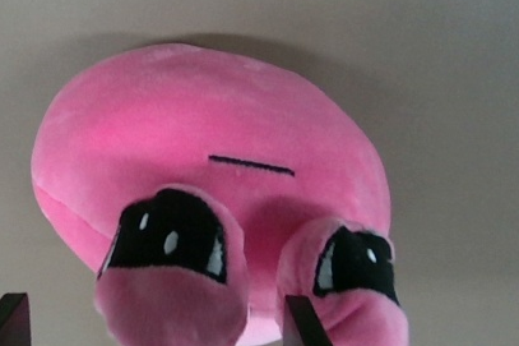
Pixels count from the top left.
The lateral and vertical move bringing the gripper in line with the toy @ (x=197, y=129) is 1.4 centimeters right and 6.4 centimeters up.
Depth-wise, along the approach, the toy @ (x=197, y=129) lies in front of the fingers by 3.7 centimeters.
